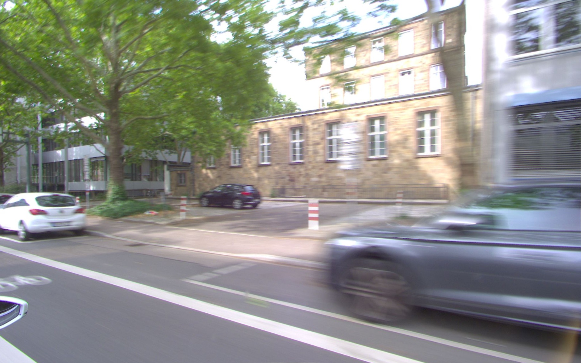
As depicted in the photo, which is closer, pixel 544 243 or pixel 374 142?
pixel 544 243

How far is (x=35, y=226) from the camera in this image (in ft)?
30.3

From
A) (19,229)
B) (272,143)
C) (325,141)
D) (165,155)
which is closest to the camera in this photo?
(19,229)

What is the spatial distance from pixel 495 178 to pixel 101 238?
13.7m

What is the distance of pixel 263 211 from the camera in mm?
16654

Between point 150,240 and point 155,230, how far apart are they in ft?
5.09

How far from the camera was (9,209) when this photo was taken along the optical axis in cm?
1003

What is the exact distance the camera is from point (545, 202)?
12.9ft

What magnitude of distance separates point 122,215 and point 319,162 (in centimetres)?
1587

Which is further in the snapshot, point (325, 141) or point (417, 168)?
point (325, 141)

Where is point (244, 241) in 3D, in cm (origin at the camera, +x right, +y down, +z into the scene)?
(-135, 154, 875)

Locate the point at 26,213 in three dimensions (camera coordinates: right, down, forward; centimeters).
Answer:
(-831, 79, 932)

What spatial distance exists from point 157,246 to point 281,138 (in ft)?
65.7

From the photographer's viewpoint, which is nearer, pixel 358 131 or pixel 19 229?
pixel 358 131

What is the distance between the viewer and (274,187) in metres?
27.9

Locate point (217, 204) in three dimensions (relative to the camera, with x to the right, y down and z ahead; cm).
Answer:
(-458, 105, 1841)

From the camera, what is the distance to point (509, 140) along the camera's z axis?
9.99 meters

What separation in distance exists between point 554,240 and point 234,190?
52.6 feet

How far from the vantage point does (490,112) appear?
10715mm

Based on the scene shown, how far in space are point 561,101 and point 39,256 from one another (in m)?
14.7

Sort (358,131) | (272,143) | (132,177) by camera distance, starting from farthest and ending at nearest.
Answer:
(132,177) > (272,143) > (358,131)

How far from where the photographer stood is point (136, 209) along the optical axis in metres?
14.4

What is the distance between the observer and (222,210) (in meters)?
17.1
